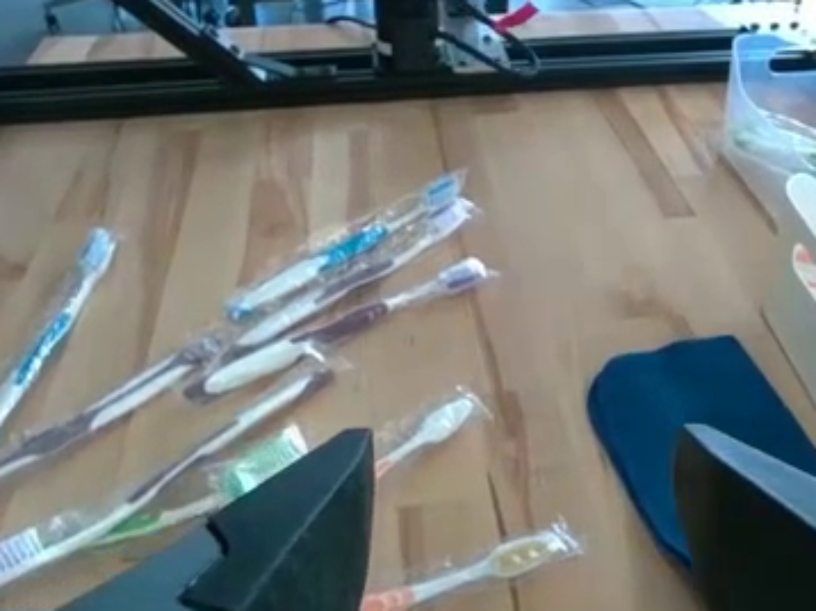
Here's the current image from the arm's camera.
In the approach direction, what's the distance between the fingertips and the toothbrushes at [149, 393]?
Answer:
25.5 cm
On which side, left or right, of the fingers is the toothbrushes at [149, 393]?
Answer:
left
